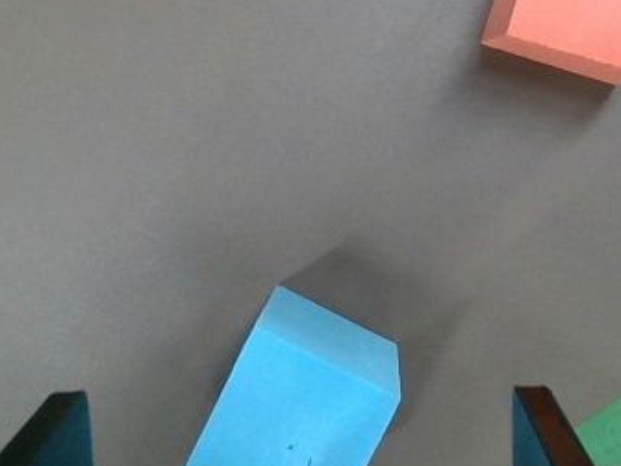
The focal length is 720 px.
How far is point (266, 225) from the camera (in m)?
0.312
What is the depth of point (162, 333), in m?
0.317
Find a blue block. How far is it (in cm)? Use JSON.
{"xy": [304, 407], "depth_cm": 25.6}
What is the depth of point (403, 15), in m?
0.304
